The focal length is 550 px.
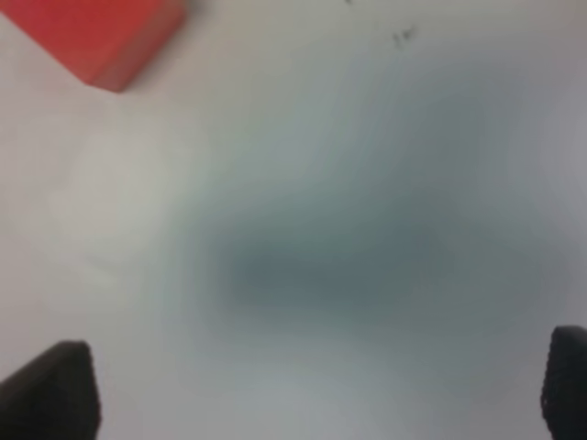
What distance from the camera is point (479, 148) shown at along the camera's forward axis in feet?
0.753

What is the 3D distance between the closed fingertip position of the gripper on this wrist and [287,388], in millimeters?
122

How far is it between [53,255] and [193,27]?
105mm

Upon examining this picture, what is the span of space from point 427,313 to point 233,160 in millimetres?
104

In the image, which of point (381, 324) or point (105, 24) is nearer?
point (105, 24)

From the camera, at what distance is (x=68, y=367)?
0.107 meters

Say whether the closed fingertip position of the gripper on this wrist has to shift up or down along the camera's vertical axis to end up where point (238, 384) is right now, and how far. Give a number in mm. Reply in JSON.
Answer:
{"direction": "down", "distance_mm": 37}

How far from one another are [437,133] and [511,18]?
5.3cm

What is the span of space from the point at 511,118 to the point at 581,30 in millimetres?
45

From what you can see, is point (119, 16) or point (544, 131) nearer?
point (119, 16)

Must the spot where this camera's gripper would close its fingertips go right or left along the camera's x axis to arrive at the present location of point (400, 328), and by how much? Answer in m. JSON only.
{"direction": "right", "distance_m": 0.042}

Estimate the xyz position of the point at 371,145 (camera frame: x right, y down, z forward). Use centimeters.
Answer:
(3.3, -3.2, 22.6)

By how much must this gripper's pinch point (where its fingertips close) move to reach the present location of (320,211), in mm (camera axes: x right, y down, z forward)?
(7, -36, 108)

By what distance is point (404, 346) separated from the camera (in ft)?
0.777

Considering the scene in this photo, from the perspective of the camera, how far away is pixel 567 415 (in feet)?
0.359

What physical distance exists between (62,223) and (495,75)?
183mm

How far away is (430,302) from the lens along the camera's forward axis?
23.5 centimetres

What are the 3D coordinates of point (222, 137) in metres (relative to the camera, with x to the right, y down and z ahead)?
(-0.028, -0.035, 0.220)

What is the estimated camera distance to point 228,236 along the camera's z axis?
0.225 m

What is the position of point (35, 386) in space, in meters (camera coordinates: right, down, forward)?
(-0.044, 0.028, 0.096)

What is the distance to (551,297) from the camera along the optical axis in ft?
0.786

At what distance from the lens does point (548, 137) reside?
231 millimetres

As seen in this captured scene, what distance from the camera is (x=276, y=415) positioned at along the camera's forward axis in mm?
235

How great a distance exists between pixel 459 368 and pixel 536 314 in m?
0.040
